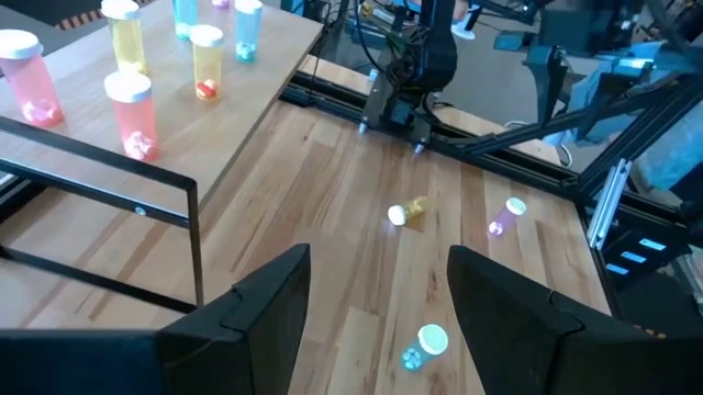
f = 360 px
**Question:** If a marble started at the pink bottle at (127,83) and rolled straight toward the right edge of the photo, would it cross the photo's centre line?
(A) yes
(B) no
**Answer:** (A) yes

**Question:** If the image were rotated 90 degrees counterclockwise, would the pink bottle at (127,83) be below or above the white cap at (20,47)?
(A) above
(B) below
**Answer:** (A) above

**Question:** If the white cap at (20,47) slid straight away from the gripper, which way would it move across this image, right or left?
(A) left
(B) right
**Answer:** (A) left

